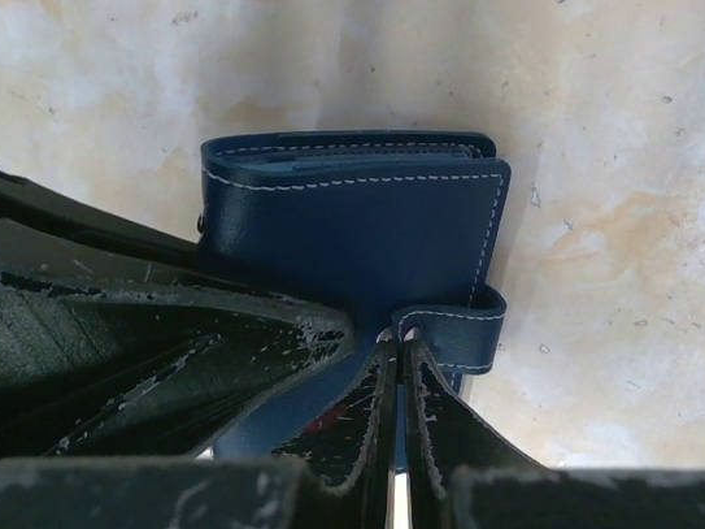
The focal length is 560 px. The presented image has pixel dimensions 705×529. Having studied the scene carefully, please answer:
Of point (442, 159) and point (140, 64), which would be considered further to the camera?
point (140, 64)

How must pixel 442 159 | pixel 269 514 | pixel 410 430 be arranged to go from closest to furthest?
pixel 269 514
pixel 410 430
pixel 442 159

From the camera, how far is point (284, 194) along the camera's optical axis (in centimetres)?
11.8

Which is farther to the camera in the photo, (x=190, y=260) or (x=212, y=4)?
(x=212, y=4)

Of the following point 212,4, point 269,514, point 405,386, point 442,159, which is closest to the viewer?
point 269,514

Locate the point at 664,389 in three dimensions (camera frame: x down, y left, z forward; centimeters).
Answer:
(3.7, -9.1, 15.5)

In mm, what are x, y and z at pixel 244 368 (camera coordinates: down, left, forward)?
(24, 24, 132)

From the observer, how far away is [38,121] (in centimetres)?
20.3

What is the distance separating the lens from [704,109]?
0.13 m

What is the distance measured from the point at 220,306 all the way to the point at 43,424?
0.04 m

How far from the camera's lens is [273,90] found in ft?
0.55

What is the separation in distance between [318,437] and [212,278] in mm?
50

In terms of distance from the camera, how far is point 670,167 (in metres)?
0.14

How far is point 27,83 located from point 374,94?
12.1 cm

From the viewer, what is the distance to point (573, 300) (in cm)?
15.6

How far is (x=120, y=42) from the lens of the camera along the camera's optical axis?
7.13 inches

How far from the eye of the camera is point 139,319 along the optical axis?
0.11 meters

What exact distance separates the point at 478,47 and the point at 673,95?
0.05 m

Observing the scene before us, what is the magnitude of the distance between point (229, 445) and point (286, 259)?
6.0cm

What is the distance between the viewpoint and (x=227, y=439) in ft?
0.51

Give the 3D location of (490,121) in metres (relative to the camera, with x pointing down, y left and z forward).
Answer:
(-0.038, -0.037, 0.148)

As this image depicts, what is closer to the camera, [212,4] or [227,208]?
[227,208]

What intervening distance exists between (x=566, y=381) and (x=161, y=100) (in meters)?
0.15
